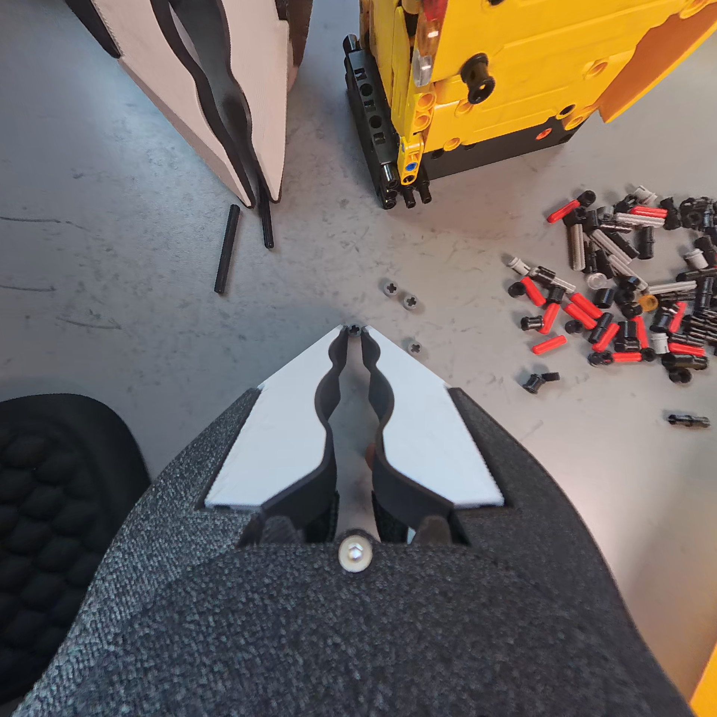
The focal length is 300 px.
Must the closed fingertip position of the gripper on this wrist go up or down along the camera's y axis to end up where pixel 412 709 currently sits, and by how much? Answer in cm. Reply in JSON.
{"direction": "down", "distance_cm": 5.7}

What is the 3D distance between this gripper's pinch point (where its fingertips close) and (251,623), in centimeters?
12.2

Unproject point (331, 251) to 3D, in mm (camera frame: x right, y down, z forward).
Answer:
(-14, -56, 159)

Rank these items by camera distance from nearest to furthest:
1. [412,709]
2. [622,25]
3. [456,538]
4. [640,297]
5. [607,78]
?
[412,709], [456,538], [622,25], [607,78], [640,297]

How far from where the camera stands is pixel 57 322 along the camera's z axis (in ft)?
0.516

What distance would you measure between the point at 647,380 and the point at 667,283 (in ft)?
0.168

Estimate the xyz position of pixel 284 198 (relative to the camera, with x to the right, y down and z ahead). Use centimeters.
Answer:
(-3.9, -8.6, 16.1)

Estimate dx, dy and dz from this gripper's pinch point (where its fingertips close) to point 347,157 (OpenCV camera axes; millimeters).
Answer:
(-6, -94, 9)

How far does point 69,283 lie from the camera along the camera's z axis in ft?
0.521

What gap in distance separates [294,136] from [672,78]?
20.5 centimetres

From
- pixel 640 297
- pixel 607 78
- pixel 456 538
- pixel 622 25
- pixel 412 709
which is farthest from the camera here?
pixel 640 297

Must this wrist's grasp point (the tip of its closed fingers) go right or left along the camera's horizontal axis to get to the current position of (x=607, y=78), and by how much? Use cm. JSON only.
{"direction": "right", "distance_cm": 9.2}

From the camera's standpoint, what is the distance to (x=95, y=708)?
3.7 centimetres

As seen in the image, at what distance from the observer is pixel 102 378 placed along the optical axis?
15.5 centimetres

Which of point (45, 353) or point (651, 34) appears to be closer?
point (651, 34)

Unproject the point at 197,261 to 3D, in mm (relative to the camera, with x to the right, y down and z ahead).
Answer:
(-85, -51, 159)

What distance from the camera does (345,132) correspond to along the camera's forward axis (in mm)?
163

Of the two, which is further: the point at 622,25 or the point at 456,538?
the point at 622,25

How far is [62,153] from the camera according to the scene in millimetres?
163

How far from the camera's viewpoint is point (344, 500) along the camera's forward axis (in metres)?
0.150

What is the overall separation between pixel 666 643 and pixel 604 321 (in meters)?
0.156

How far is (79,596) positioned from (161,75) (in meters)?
0.215

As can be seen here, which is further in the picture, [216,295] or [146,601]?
[216,295]

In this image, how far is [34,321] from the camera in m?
0.157

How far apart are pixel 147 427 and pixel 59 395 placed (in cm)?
4.2

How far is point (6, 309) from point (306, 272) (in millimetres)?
159

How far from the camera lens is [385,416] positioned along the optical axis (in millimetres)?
95
